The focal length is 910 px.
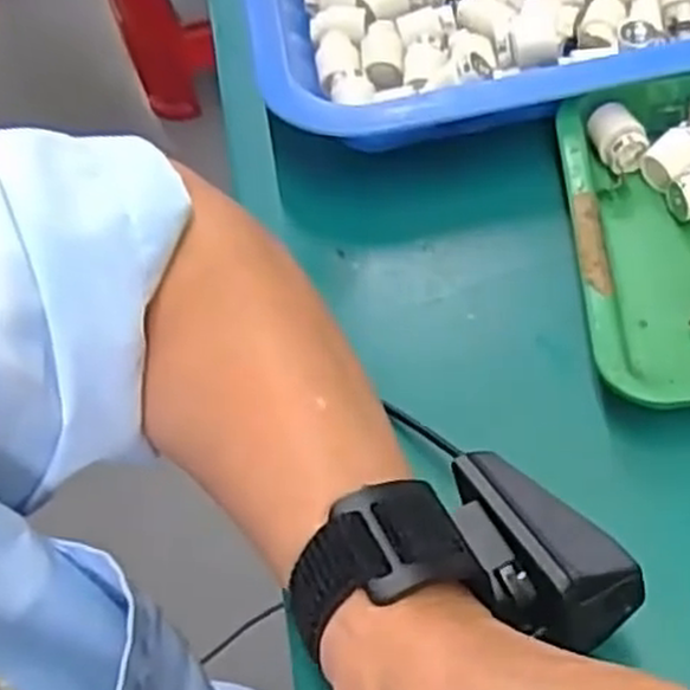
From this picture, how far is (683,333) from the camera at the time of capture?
34.1 centimetres

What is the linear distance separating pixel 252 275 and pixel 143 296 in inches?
1.33

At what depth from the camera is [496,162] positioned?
41.4cm

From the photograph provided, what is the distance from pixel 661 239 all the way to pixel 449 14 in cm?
15.6

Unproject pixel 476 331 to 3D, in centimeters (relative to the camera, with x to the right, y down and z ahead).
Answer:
(5.5, -0.5, 36.6)

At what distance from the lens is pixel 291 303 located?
0.995ft

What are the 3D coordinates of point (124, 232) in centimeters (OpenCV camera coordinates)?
(-6.3, -3.2, 29.4)

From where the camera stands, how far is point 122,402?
30.1cm

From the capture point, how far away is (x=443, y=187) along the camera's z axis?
41.6 cm

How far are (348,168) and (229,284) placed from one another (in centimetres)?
14.8

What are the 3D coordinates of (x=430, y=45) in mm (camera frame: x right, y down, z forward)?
(43, -137, 437)

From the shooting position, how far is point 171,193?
0.31 metres

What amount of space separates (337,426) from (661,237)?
0.18 metres

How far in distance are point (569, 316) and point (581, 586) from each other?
0.471 feet

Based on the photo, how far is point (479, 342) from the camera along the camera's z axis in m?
0.36

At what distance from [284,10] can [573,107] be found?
16.3 cm

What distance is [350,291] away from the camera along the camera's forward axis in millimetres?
392

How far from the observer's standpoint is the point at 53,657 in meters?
0.29
